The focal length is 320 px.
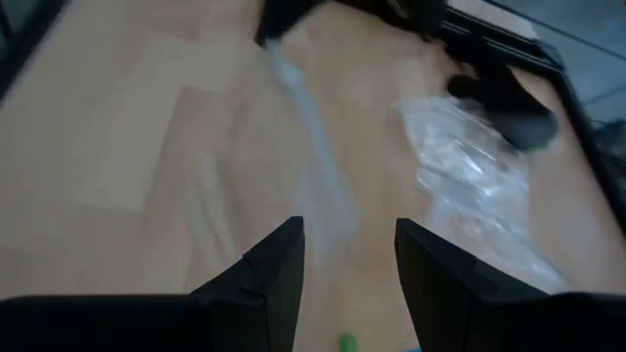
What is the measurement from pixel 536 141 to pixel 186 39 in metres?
0.45

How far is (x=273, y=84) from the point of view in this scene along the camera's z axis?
352 mm

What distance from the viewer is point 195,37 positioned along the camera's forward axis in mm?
345

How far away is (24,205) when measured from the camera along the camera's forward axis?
0.728 ft

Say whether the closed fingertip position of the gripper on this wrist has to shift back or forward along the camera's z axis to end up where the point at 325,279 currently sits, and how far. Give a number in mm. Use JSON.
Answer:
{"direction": "forward", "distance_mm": 161}

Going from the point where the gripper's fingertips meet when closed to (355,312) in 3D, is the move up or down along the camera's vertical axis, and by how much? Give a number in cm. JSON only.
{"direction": "down", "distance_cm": 9.4}

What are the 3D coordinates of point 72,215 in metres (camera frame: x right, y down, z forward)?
(-0.177, 0.028, 0.229)

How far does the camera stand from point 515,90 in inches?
16.57

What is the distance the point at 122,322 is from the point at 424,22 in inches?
9.76

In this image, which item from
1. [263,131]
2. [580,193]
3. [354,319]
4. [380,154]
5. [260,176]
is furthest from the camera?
[580,193]

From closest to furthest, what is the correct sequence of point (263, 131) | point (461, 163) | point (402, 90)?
1. point (263, 131)
2. point (461, 163)
3. point (402, 90)

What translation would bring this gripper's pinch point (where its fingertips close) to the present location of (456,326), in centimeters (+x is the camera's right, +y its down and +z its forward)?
(1.9, 1.3, -4.2)

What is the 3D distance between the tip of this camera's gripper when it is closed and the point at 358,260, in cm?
19.0

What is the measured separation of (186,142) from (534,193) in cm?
43.1

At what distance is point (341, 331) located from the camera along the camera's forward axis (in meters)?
0.26

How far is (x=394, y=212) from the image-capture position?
0.33m

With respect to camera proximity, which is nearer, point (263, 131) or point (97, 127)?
point (97, 127)

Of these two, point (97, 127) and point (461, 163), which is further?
point (461, 163)

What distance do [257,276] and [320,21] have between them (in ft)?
1.43

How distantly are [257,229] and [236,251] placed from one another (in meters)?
0.03

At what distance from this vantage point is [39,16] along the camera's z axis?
0.29 meters

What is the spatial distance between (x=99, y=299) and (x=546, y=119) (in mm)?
510

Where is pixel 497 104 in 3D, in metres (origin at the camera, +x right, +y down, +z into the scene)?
(0.252, -0.102, 0.438)

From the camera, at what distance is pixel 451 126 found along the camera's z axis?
0.42 metres

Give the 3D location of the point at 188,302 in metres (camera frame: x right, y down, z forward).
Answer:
(-0.015, 0.014, 0.036)

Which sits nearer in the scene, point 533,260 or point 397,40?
point 533,260

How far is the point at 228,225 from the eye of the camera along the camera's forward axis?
0.865 ft
